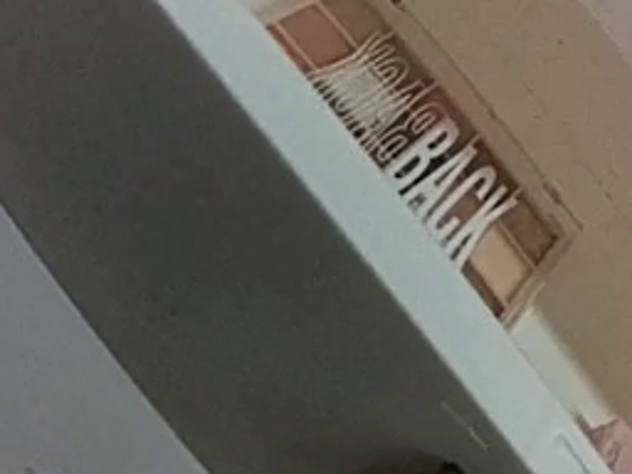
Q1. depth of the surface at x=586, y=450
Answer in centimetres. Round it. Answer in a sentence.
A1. Measured from the camera, the surface at x=586, y=450 is 12 centimetres away.

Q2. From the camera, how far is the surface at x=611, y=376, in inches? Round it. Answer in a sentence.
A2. From where the picture was taken, the surface at x=611, y=376 is about 9 inches away.

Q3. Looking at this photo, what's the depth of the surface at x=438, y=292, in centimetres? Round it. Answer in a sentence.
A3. Seen from the camera, the surface at x=438, y=292 lies at a depth of 12 centimetres.

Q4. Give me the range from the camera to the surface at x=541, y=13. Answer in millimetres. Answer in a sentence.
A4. In camera coordinates, the surface at x=541, y=13 has a depth of 230 millimetres.

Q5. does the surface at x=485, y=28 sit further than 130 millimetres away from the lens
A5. yes

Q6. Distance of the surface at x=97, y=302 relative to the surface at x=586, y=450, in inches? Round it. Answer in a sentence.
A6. A straight line from the surface at x=586, y=450 to the surface at x=97, y=302 would be 4 inches long.

